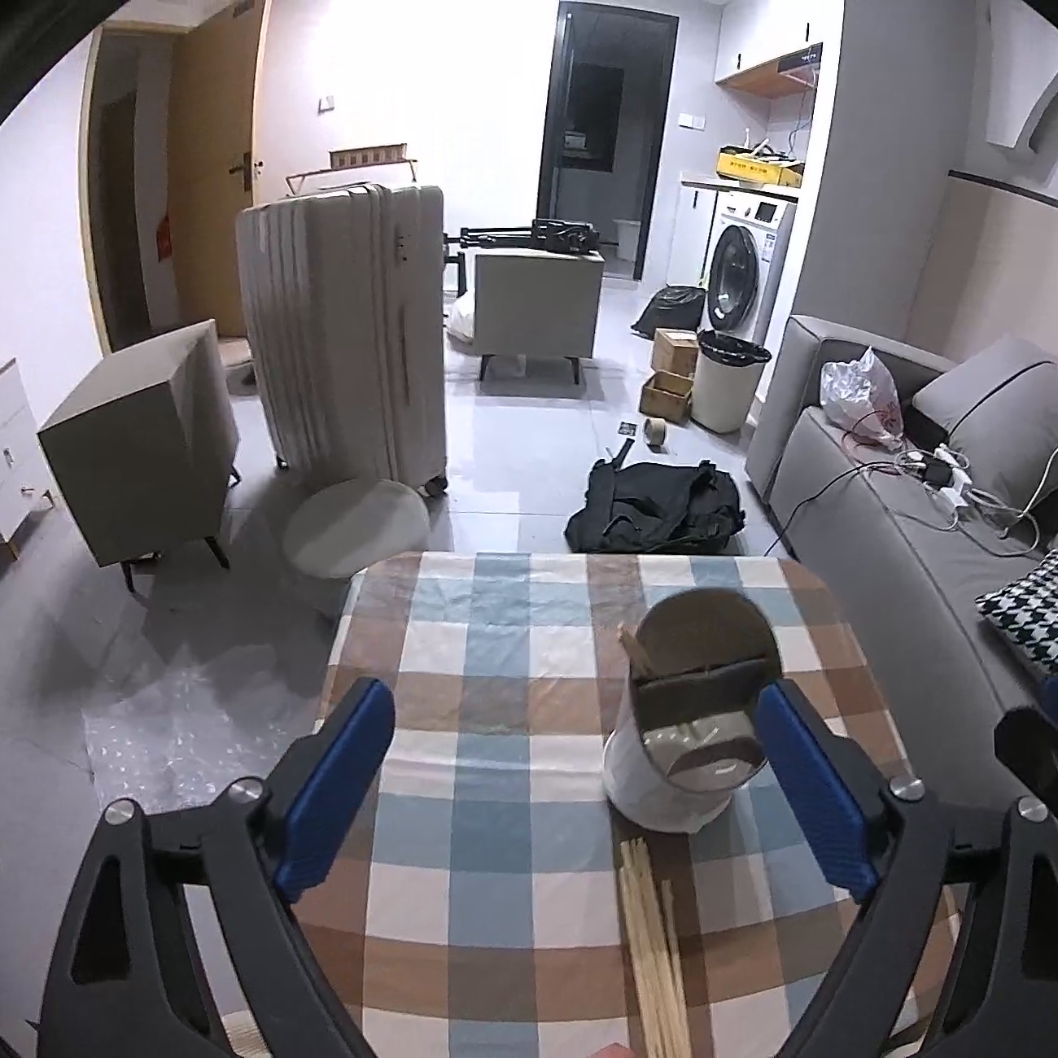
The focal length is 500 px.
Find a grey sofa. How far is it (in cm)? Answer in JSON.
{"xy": [941, 554], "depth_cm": 67.2}
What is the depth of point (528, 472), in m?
1.320
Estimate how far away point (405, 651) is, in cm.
46.4
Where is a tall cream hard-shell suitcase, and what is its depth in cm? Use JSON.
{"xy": [347, 334], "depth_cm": 75.4}
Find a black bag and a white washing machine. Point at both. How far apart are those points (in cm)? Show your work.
Black bag: pixel (656, 505), depth ≈ 111.2 cm
White washing machine: pixel (745, 269), depth ≈ 161.0 cm
Difference in the image plane ≈ 108.7 cm
Depth difference = 161.0 - 111.2 = 49.8 cm
Distance = sqrt(difference in the image plane^2 + depth difference^2) = sqrt(108.7^2 + 49.8^2) = 119.6 cm
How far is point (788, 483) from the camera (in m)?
1.112
